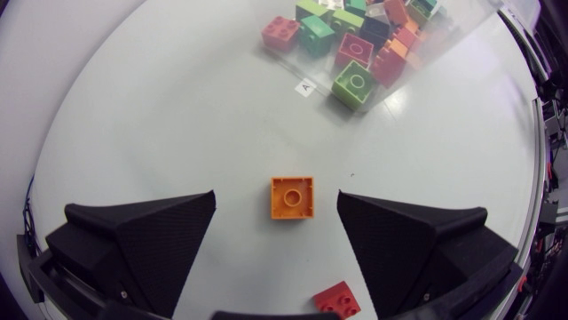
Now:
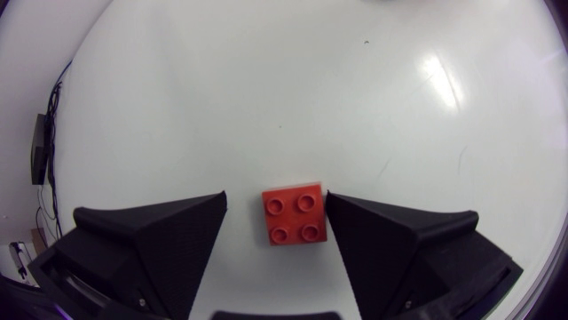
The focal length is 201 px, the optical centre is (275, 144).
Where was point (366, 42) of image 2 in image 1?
[351, 173]
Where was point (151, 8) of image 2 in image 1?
[116, 140]
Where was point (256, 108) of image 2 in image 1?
[285, 252]
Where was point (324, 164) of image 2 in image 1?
[343, 270]
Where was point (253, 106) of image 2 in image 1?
[282, 251]
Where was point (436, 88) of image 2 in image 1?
[404, 186]
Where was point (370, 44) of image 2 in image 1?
[354, 174]
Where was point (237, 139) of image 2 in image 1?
[278, 275]
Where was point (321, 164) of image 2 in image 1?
[341, 271]
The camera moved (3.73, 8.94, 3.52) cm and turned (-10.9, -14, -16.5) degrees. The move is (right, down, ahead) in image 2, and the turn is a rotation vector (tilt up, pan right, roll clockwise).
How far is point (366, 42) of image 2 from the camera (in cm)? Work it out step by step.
Match in image 1: (351, 173)
Lens distortion: too large to triangulate
Depth ≈ 11.6 cm
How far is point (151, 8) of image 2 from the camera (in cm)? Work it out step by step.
Match in image 1: (116, 140)
Lens distortion: too large to triangulate
Depth ≈ 18.2 cm
